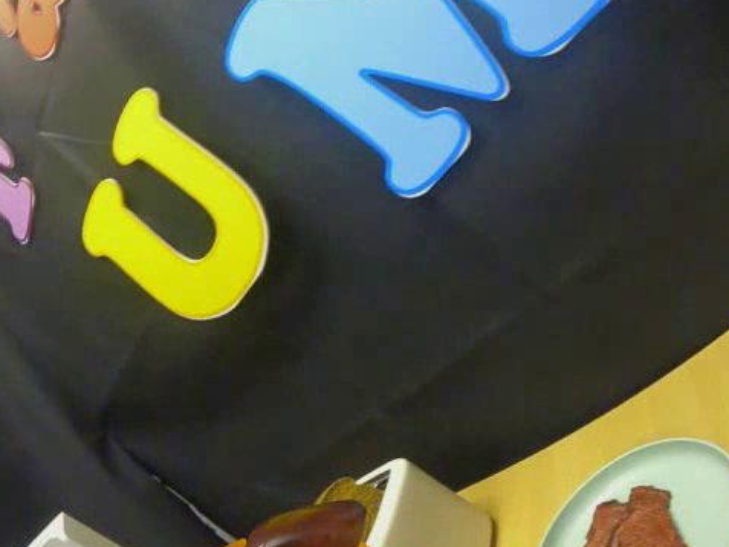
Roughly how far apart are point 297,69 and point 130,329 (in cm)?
54.9

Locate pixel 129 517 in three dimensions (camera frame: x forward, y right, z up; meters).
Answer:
(0.801, -0.469, -0.563)

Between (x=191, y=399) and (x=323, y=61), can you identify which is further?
(x=191, y=399)

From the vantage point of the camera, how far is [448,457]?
61.3 centimetres

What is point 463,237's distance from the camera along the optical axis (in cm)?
49.0

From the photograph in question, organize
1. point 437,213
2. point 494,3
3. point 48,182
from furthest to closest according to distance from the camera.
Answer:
point 48,182 > point 437,213 > point 494,3

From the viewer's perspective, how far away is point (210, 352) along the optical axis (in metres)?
0.689

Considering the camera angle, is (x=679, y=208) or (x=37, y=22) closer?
(x=679, y=208)

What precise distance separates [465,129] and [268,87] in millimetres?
212

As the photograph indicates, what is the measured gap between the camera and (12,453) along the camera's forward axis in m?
0.754

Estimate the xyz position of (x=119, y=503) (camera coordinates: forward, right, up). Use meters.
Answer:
(0.812, -0.492, -0.533)

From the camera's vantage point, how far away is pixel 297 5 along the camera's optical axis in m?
0.426

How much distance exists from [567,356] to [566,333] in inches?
1.28

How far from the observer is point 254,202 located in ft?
1.837

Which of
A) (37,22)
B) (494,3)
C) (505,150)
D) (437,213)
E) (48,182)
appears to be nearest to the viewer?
(494,3)

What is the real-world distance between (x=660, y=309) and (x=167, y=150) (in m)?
0.607

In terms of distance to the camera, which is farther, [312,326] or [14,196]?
[14,196]

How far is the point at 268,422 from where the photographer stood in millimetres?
703

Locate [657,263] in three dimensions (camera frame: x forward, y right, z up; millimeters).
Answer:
(426, 293, 21)

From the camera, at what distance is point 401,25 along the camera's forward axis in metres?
0.405

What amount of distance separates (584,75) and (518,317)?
285 mm

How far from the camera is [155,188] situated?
1.992ft

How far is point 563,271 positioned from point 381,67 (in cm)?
28.1
